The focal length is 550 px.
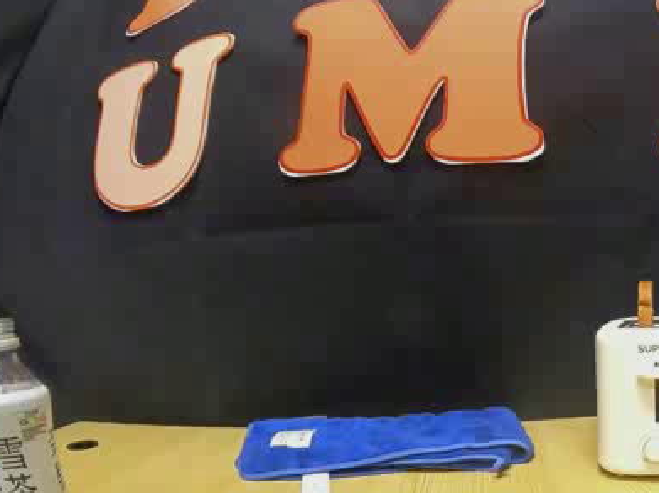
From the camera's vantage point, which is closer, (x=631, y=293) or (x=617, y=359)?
(x=617, y=359)

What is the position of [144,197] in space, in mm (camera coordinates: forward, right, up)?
(830, -308, 96)

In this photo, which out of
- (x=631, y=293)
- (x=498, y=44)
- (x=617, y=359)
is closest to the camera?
(x=617, y=359)

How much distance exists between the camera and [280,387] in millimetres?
768

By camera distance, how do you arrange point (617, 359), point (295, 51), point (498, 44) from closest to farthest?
point (617, 359)
point (498, 44)
point (295, 51)

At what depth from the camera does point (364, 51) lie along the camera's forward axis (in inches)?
29.18

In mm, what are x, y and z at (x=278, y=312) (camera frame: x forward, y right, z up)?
(769, -74, -101)

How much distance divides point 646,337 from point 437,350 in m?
0.327

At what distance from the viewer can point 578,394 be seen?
2.111 ft

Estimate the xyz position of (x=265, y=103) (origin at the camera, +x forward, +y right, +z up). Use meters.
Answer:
(0.782, -0.112, 0.238)

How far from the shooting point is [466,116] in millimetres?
696

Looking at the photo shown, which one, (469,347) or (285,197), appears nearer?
(469,347)

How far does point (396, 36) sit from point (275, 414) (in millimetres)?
635

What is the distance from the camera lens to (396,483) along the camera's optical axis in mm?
503

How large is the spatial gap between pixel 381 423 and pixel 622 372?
328 millimetres

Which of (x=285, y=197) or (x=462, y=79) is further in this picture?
(x=285, y=197)

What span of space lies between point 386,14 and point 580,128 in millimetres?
347

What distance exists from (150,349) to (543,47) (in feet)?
2.487

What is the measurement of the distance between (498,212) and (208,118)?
0.474 metres

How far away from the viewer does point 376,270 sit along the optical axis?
730 mm

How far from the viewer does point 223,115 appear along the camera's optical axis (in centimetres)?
80.1

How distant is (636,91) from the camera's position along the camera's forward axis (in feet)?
2.037

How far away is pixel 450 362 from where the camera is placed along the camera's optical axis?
0.699 meters
